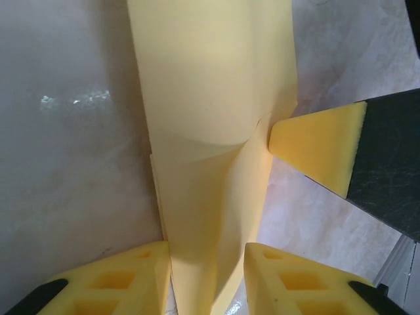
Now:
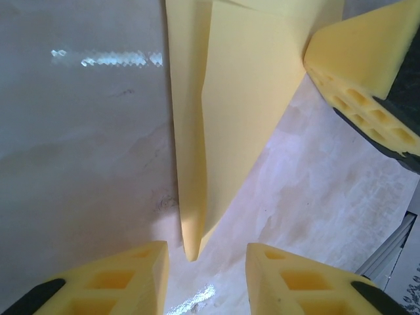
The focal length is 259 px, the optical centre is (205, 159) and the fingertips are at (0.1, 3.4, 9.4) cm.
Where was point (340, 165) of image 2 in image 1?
[329, 206]
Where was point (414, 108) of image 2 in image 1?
[373, 203]
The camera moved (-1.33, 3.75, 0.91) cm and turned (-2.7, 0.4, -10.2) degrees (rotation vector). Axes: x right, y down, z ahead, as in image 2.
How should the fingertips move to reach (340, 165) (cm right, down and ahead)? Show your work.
Match in image 1: (329, 206)
Lens distortion: small
With the camera's turn undone = (329, 206) rotated by (2.7, -0.4, 10.2) degrees = (317, 214)
Disparity in y = 214 - 165 = 49 px
Pixels from centre = 214 - 159 = 55 px
Depth = (focal length * move down - pixels from centre * move ahead) / disparity = (259 * 3.75 - 55 * 0.91) / 49 = (971.25 - 50.05) / 49 = 921.2 / 49 = 18.8 cm
Right of the camera = (x - centre x) * depth / focal length = (340 - 205) * 18.8 / 259 = 9.8 cm
Down from the camera = (y - centre y) * depth / focal length = (165 - 159) * 18.8 / 259 = 0.4 cm
From the fingertips = (right, down, depth) - fingertips = (9.8, 0.4, 18.8) - (0.1, 3.4, 9.4) = (9.7, -3.0, 9.4) cm
Would the fingertips close on that exact spot? no
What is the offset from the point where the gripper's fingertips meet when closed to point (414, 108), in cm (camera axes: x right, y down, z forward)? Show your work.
Match in image 1: (373, 203)
Lens distortion: small
With the camera's turn undone = (373, 203) rotated by (2.7, -0.4, 10.2) degrees = (360, 219)
Disparity in y = 219 - 108 = 111 px
Pixels from centre = 219 - 159 = 60 px
Depth = (focal length * move down - pixels from centre * move ahead) / disparity = (259 * 3.75 - 60 * 0.91) / 111 = (971.25 - 54.6) / 111 = 916.65 / 111 = 8.3 cm
Right of the camera = (x - centre x) * depth / focal length = (414 - 205) * 8.3 / 259 = 6.7 cm
Down from the camera = (y - centre y) * depth / focal length = (108 - 159) * 8.3 / 259 = -1.6 cm
From the fingertips = (right, down, depth) - fingertips = (6.7, -1.6, 8.3) - (0.1, 3.4, 9.4) = (6.6, -5.0, -1.1) cm
Would the fingertips close on that exact spot? no
